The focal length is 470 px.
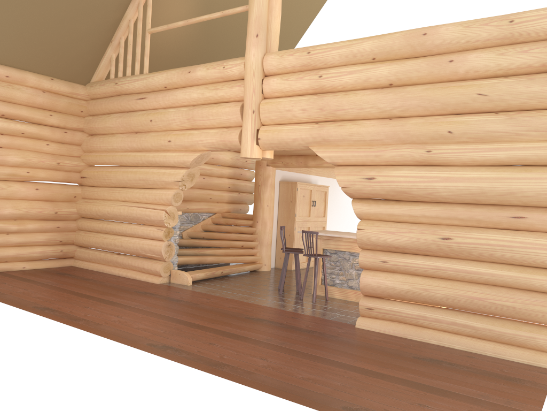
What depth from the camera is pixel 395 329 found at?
686 cm

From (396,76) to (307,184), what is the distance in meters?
6.45

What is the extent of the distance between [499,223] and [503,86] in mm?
1781

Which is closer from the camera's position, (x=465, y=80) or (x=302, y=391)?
(x=302, y=391)

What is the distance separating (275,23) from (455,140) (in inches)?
164

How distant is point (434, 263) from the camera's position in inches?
261

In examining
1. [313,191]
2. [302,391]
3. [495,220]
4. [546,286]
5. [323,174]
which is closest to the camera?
[302,391]

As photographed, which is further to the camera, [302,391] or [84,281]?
[84,281]

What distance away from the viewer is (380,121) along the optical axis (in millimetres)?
7208

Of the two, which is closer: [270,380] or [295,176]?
[270,380]

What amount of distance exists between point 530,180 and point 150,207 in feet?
23.5

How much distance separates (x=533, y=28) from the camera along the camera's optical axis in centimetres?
605

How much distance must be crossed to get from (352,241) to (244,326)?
10.4 ft

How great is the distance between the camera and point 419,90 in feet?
22.4

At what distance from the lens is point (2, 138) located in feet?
32.9

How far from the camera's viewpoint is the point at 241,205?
13788 millimetres

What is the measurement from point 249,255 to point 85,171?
4.58 metres

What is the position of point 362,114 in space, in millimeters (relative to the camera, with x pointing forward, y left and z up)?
(7382, -1394, 1419)

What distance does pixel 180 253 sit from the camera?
36.6 feet

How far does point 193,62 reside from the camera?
1318cm

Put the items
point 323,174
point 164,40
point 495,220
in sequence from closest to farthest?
point 495,220
point 164,40
point 323,174

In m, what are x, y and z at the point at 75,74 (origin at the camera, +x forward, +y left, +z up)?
(11.20, 4.69, 3.09)

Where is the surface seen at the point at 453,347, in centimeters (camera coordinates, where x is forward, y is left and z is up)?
(636, -242, -190)
